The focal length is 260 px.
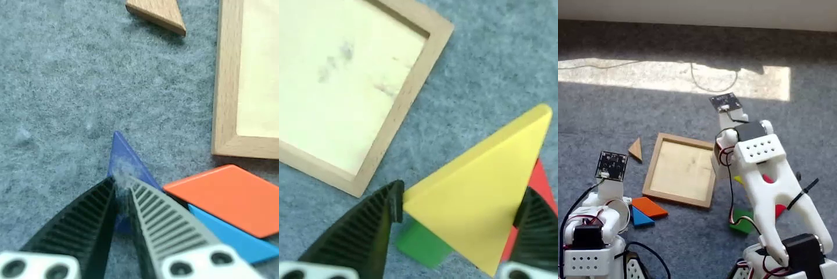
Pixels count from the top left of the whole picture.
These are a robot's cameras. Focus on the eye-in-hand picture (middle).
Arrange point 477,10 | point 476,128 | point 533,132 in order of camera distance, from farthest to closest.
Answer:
point 476,128 > point 477,10 > point 533,132

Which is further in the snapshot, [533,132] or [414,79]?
[414,79]

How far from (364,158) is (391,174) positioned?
21 mm

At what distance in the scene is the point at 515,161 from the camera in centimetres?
9.6

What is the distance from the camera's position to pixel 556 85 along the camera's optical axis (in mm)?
150

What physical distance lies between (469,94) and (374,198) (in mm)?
85

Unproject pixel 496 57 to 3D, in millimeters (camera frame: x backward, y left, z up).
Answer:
(-146, -43, 46)

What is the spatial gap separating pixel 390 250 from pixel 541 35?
0.578 feet

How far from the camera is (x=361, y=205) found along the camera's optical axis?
10.1cm

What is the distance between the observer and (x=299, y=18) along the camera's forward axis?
14.2 cm

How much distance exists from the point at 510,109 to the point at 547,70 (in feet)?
0.096

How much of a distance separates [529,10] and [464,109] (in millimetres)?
61

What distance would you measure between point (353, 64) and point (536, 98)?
0.108m

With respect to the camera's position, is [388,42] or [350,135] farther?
[350,135]

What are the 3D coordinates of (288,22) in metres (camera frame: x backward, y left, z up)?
(-0.143, 0.070, 0.063)

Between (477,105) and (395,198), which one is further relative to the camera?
(477,105)

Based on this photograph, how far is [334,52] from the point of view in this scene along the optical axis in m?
0.148

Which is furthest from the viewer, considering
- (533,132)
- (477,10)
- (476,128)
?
(476,128)

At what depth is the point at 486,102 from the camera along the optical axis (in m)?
0.155

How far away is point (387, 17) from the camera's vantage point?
13.9 cm

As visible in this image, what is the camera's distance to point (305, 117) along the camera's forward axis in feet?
0.534

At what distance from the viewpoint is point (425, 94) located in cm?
15.5

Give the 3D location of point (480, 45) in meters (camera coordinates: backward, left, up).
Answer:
(-0.144, -0.034, 0.052)
